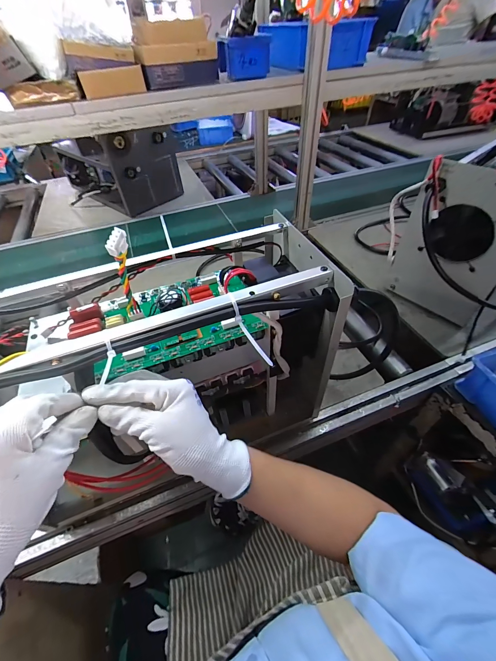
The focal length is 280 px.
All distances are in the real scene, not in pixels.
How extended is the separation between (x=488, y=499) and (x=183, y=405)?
34.90 inches

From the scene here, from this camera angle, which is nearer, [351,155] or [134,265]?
[134,265]

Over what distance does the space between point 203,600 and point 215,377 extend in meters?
0.452

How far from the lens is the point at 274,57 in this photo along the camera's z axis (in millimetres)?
742

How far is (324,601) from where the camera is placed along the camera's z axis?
264 mm

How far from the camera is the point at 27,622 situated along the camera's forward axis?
41.3 cm

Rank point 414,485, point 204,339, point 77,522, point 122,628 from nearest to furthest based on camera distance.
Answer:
point 204,339 < point 77,522 < point 122,628 < point 414,485

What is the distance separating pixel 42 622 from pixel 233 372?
493 millimetres

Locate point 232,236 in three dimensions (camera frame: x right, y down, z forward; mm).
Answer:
(-21, -126, 376)

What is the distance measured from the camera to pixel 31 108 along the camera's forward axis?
1.933 feet

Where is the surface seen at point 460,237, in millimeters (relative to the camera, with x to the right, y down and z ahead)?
(435, -191, 576)

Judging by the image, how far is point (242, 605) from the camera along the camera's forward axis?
0.502 metres

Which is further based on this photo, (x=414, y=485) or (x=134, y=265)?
(x=414, y=485)

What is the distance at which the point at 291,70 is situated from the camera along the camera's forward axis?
736mm

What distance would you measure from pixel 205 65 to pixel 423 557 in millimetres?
948

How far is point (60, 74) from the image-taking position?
0.587m

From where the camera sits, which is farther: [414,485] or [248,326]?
[414,485]

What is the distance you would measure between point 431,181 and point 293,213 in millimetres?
490

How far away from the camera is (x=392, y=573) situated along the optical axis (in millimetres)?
238

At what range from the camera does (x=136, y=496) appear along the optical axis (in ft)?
1.470

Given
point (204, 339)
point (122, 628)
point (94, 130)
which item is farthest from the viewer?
point (94, 130)

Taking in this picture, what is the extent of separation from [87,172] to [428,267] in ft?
4.648

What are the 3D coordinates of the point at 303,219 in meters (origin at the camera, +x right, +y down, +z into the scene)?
(0.189, -0.376, 0.958)
